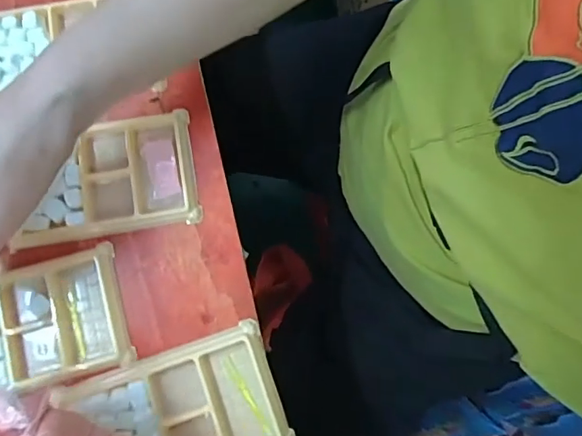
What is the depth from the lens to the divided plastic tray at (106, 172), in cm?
33.6
